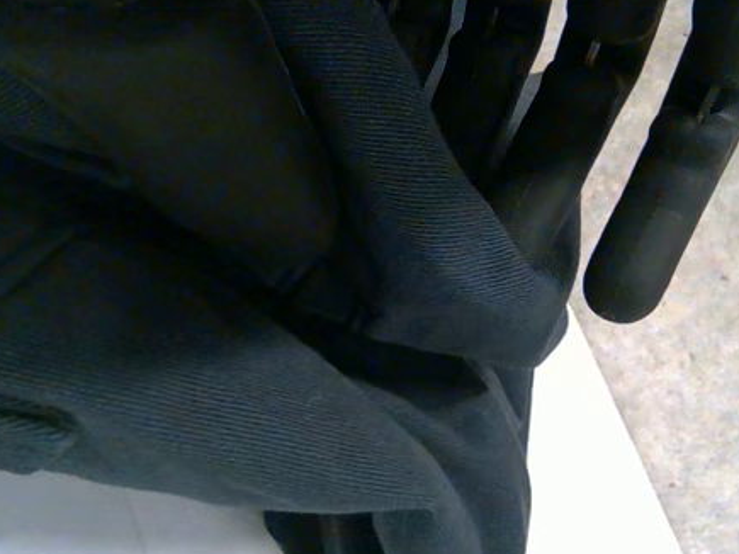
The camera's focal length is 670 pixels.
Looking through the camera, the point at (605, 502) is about 479 mm away.
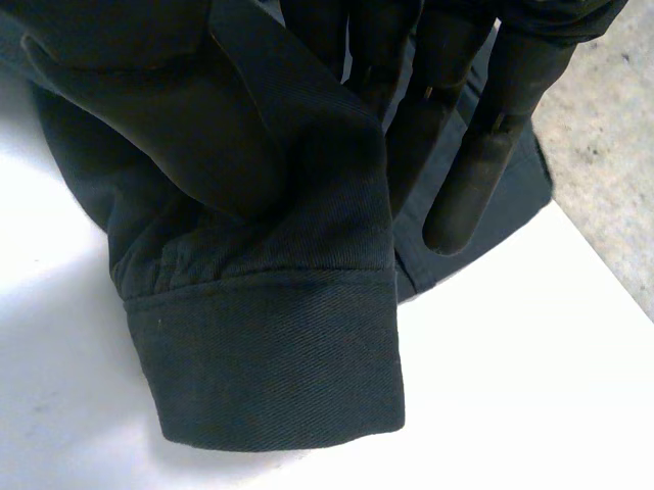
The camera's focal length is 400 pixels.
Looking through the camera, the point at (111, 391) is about 124 mm away.
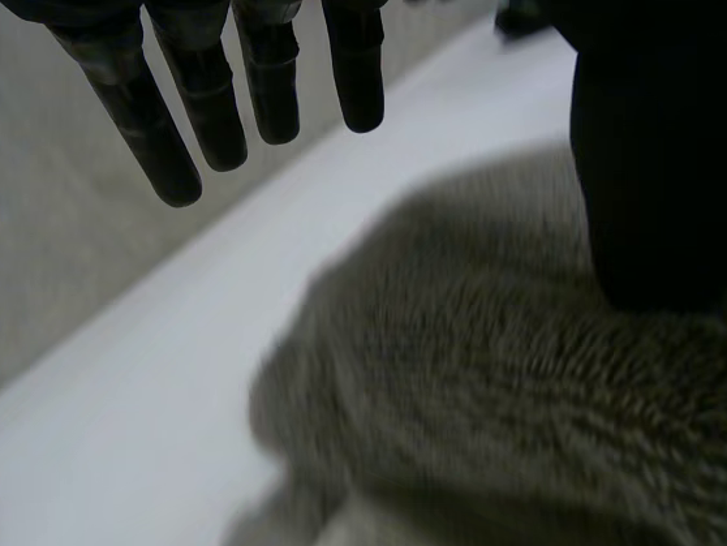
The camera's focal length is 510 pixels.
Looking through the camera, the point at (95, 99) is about 587 mm away.
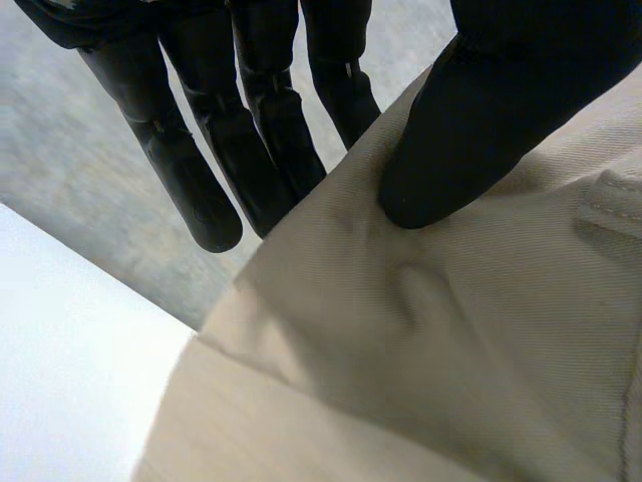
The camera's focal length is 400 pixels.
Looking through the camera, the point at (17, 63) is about 410 mm away.
